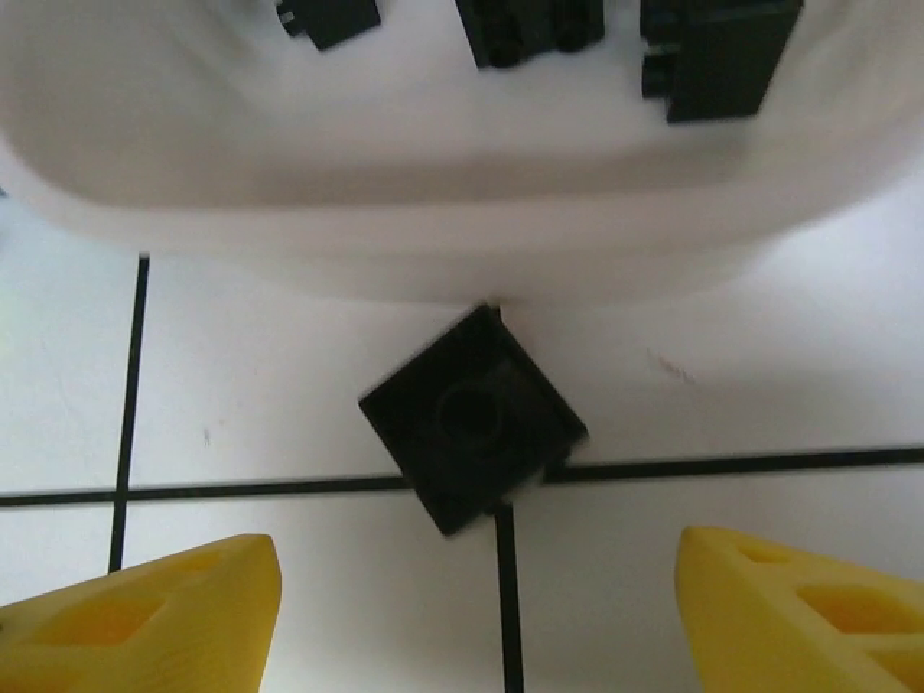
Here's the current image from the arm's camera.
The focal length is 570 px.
fingertip line-up move for the lone black brick at (472, 416)	Left 0.000 meters; up 0.015 meters.
delta to the white tub at (433, 217) (gripper frame)	Left 0.005 meters; up 0.056 meters; back 0.000 meters.
remaining stroke from the gripper tips to the lone black brick at (472, 416)	0.021 meters.
